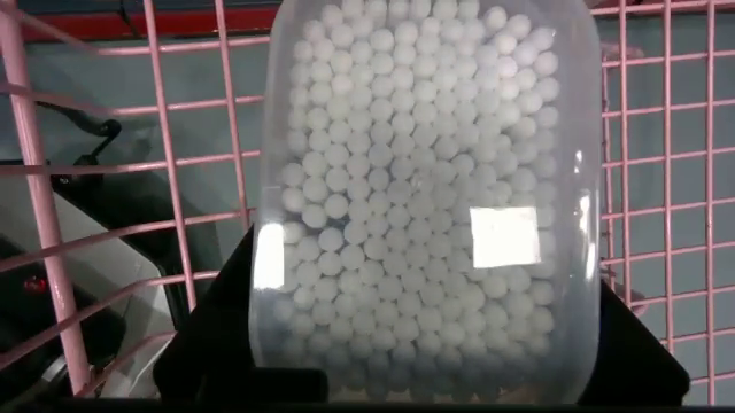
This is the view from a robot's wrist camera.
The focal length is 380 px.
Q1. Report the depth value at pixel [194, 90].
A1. About 724 mm.

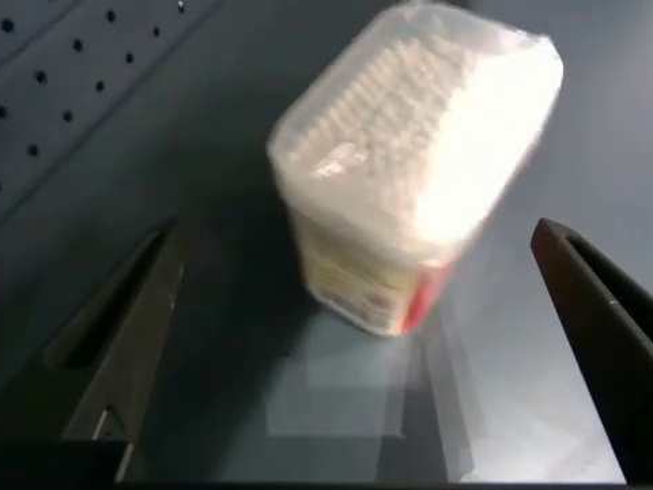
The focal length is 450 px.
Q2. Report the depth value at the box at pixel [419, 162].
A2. About 114 mm.

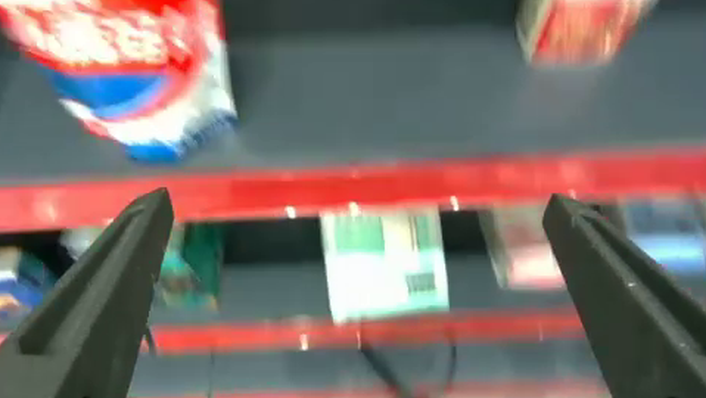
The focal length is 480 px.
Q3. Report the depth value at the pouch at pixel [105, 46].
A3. About 282 mm.

